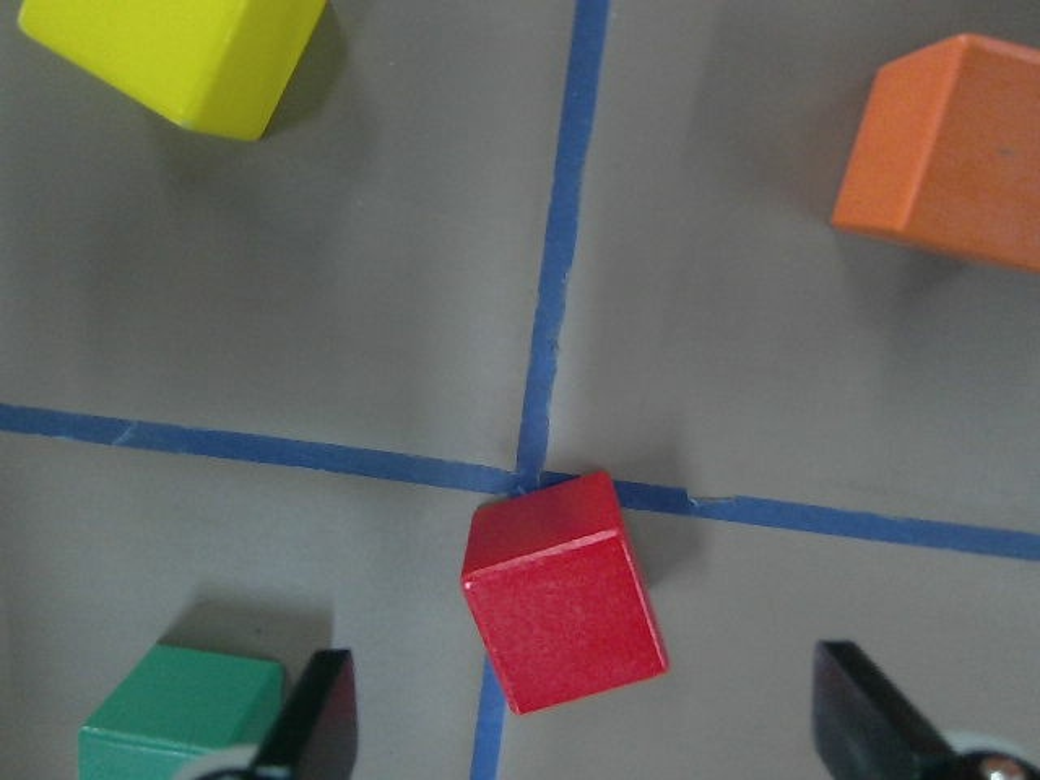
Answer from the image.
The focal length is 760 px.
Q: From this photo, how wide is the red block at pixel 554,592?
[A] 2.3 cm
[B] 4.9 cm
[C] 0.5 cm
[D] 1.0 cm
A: [B]
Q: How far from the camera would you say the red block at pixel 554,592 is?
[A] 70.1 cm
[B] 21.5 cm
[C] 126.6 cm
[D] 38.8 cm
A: [B]
